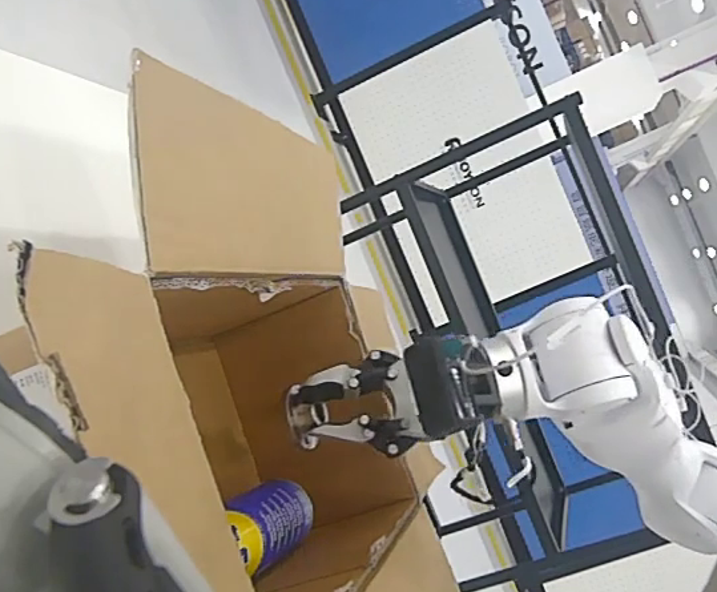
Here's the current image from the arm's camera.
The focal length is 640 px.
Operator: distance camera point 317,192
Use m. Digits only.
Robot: 0.588
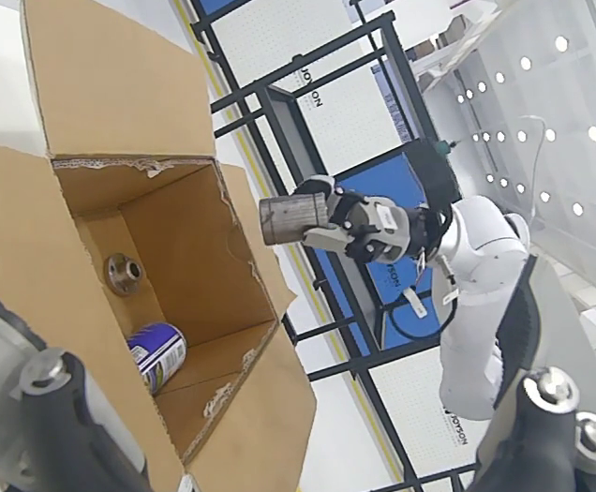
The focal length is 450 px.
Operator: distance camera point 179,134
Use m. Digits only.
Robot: 0.481
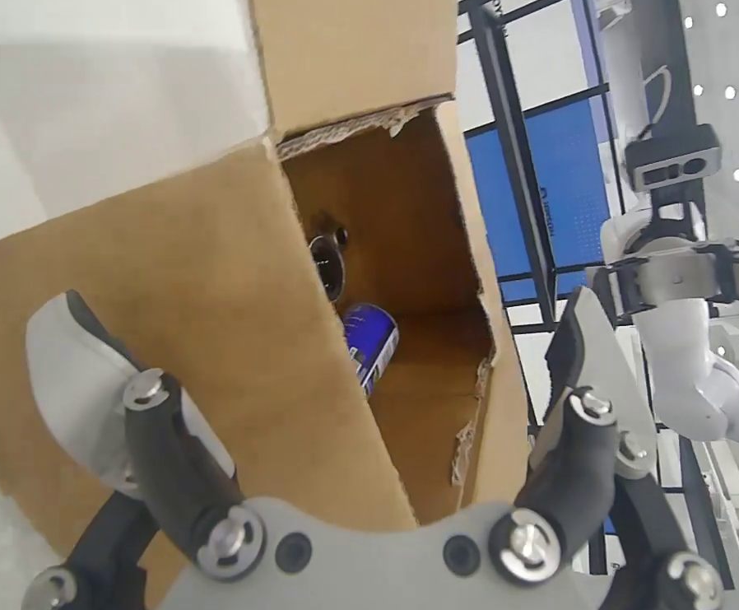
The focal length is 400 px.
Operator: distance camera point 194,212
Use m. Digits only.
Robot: 0.120
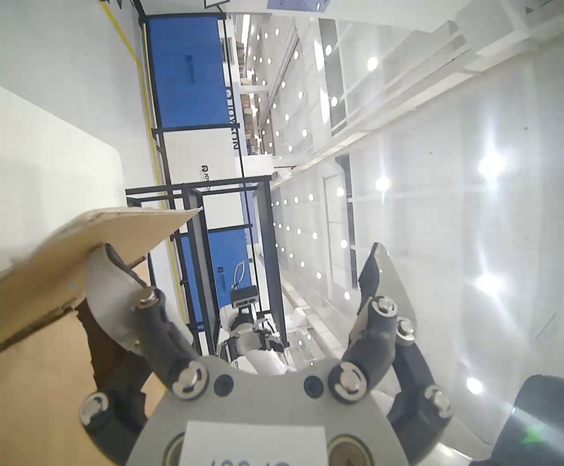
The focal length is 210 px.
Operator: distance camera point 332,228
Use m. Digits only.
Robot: 5.693
